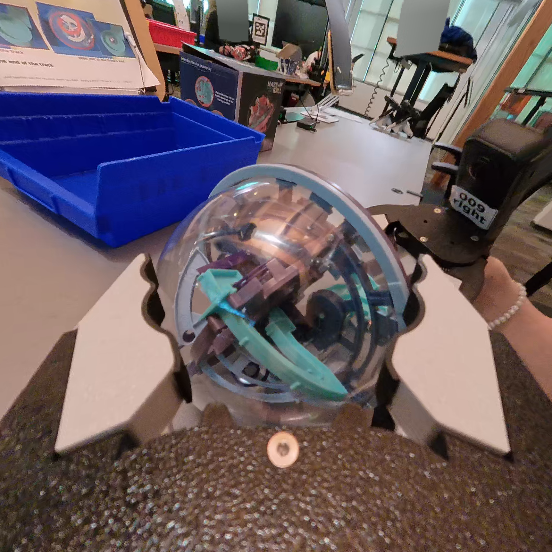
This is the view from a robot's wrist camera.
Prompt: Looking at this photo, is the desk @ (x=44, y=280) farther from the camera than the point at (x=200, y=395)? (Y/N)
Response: Y.

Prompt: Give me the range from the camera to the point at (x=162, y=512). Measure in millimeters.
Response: About 44 mm.

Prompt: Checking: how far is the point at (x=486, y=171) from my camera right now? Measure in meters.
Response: About 0.170 m.

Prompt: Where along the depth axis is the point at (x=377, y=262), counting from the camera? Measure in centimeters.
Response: About 11.8 cm.

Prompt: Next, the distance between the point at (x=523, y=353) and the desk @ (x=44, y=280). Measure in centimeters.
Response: About 50.8 cm.

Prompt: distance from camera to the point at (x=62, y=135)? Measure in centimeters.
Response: About 37.1 cm.

